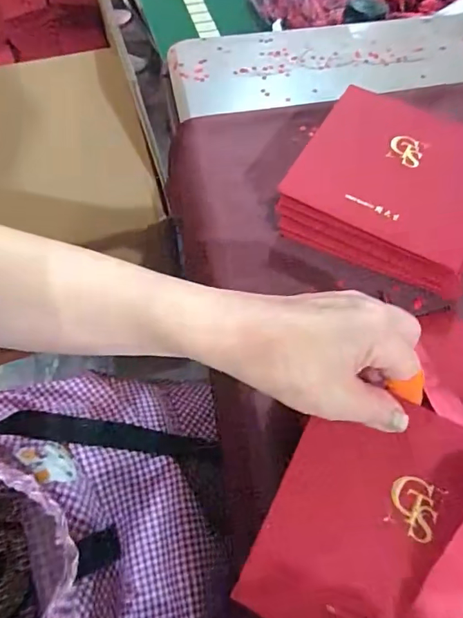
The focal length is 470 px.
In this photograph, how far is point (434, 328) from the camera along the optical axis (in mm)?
333

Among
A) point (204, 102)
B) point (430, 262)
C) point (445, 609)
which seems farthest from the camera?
point (204, 102)

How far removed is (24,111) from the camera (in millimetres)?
461

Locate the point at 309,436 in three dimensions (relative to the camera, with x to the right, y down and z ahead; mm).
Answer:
(46, 75, 281)

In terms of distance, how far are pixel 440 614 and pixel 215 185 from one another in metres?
0.322

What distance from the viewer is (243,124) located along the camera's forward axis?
422 mm

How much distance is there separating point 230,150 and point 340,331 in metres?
0.240

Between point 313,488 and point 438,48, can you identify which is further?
point 438,48

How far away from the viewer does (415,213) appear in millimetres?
334

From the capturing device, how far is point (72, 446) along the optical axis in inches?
17.87

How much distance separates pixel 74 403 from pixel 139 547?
6.01 inches

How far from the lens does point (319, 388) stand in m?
0.233

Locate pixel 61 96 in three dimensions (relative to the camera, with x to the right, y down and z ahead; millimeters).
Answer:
(-170, -213, 463)

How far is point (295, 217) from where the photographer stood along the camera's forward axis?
34.9 centimetres

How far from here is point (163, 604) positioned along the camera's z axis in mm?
435

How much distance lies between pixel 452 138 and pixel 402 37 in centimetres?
19.4

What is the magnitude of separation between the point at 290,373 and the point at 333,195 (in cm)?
16.3

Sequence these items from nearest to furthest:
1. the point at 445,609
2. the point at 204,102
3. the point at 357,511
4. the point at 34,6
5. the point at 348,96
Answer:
the point at 445,609, the point at 357,511, the point at 348,96, the point at 204,102, the point at 34,6

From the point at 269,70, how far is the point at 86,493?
17.25 inches

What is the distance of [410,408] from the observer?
0.886 feet

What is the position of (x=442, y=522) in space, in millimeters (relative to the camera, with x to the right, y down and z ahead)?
(114, 115, 258)

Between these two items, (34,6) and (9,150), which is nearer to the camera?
(9,150)
